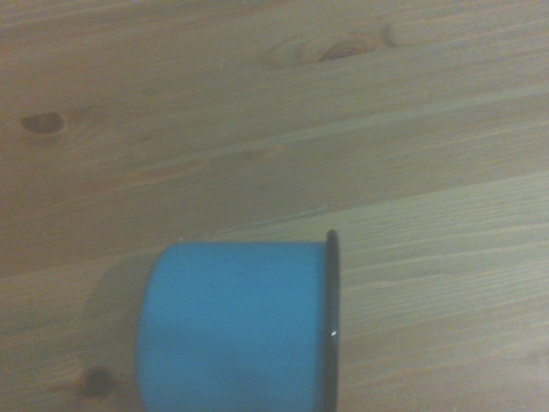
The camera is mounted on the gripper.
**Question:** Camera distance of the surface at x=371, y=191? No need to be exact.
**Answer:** 12 in

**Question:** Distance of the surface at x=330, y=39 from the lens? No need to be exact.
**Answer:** 13 in

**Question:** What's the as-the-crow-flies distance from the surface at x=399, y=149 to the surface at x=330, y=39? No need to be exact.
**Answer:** 3 in

